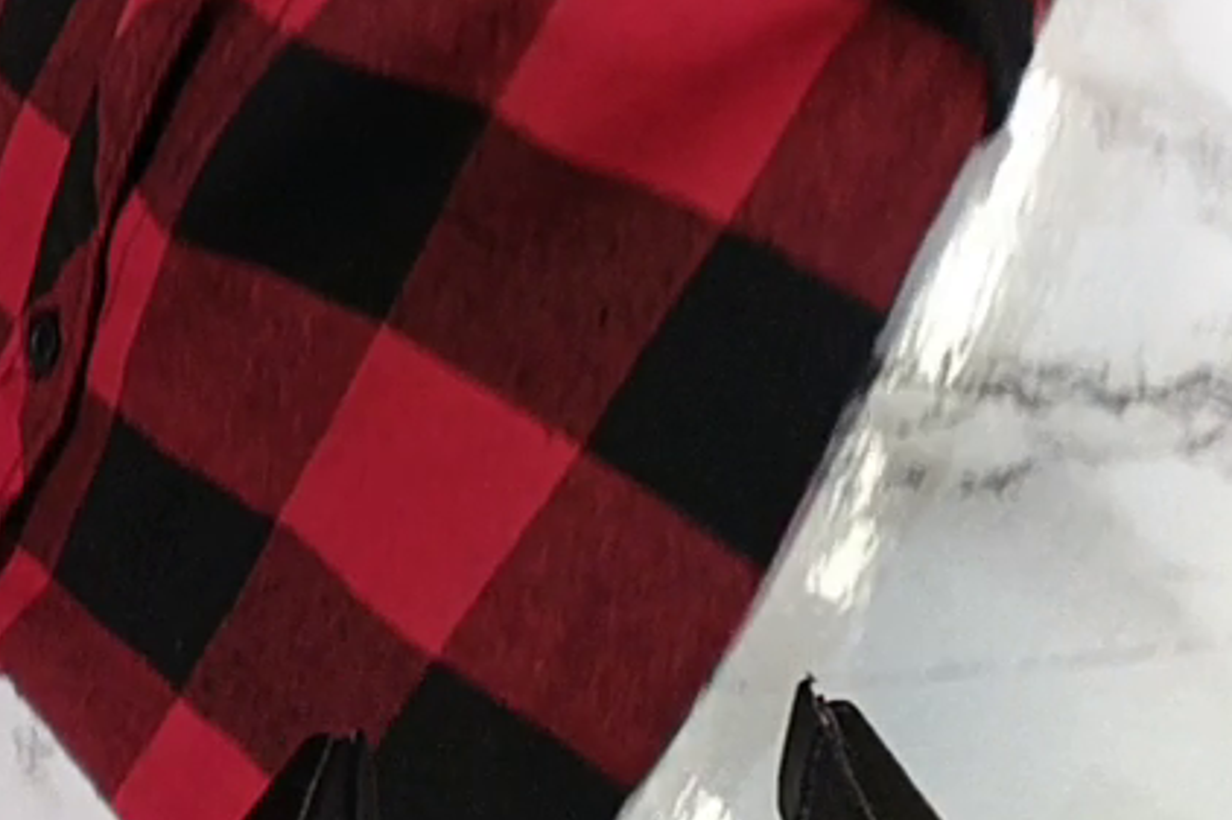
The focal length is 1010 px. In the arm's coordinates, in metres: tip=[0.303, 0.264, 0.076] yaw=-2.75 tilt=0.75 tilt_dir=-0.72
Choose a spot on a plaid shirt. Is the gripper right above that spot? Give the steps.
Plaid shirt: pixel (421, 109)
Going straight down, the gripper lands at: (675, 687)
Offset right in the picture ≈ -0.033 m
Offset up in the picture ≈ 0.086 m
Picture right, in the arm's axes = (cos(yaw), sin(yaw)) = (cos(-2.75), sin(-2.75)) = (-0.924, -0.382)
Picture up, in the arm's axes = (-sin(yaw), cos(yaw)) = (0.382, -0.924)
Move = offset right · picture right + offset up · picture up = -0.033 · (-0.924, -0.382) + 0.086 · (0.382, -0.924) = (0.063, -0.067) m
Target = tip + move = (0.303, 0.264) + (0.063, -0.067) = (0.366, 0.197) m
Length of the move = √(0.063² + (-0.067)²) = 0.092 m
Lined up (within 0.02 m)? 0.092 ≥ 0.02, so no
